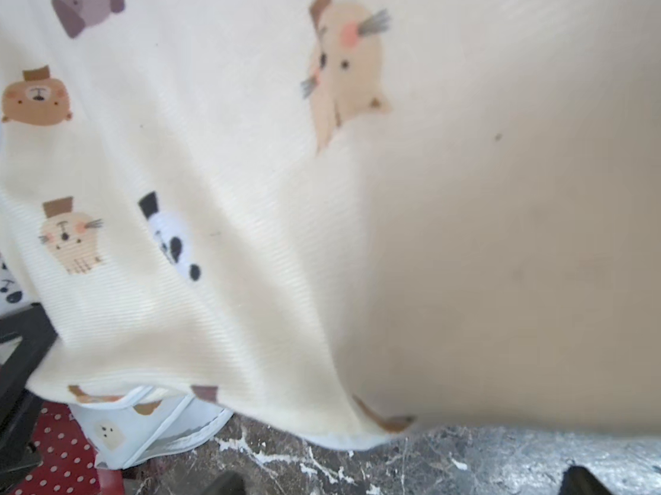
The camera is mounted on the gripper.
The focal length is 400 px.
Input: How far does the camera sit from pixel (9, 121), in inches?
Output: Around 8.6 in
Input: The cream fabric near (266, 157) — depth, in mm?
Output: Around 132 mm
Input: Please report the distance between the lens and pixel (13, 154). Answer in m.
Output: Around 0.217 m
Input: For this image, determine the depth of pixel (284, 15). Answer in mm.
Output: Around 122 mm
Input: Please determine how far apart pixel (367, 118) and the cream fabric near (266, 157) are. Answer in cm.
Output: Around 3.9 cm
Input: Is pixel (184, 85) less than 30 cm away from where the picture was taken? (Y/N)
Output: Y
